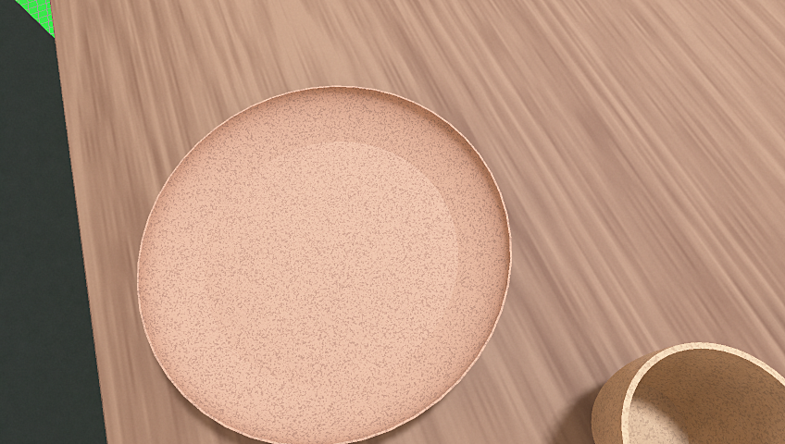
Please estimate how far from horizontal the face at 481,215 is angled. 38°
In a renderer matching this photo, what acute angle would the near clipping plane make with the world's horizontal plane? 22°
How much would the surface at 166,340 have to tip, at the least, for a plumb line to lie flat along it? 37°
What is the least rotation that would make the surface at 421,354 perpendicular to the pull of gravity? 28°
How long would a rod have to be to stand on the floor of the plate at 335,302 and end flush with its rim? 1 inch
